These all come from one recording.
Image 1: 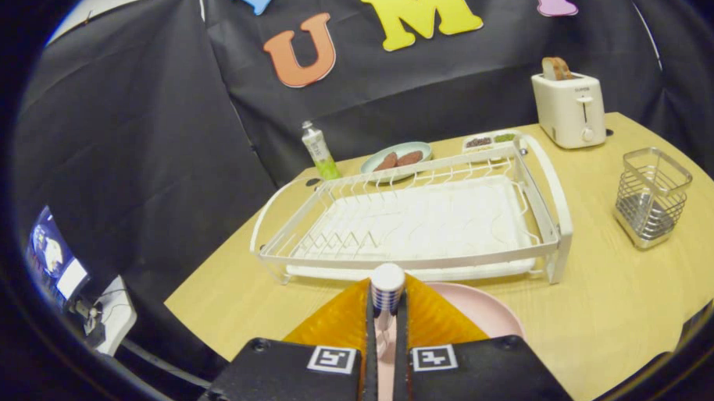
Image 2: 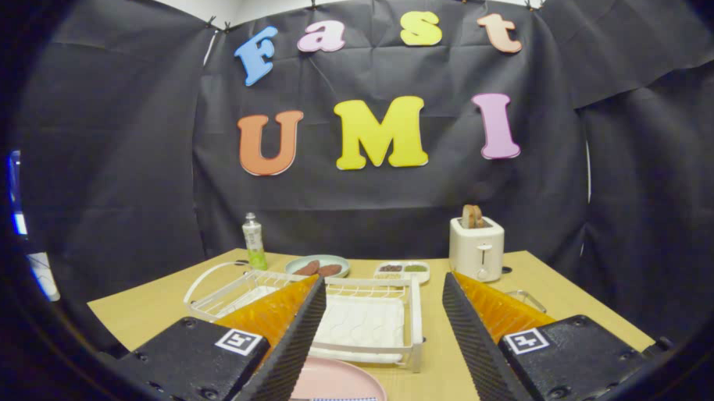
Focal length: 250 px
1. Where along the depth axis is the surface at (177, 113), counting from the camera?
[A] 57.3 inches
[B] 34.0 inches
B
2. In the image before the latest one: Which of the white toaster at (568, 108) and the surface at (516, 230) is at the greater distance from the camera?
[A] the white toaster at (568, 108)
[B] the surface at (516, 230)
A
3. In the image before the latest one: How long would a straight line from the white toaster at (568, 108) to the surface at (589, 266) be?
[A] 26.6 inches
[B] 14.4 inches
B
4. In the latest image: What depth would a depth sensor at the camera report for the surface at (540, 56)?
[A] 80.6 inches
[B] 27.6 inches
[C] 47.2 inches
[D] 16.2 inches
B
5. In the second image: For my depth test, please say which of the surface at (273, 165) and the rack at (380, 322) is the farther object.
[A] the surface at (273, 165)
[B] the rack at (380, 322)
A
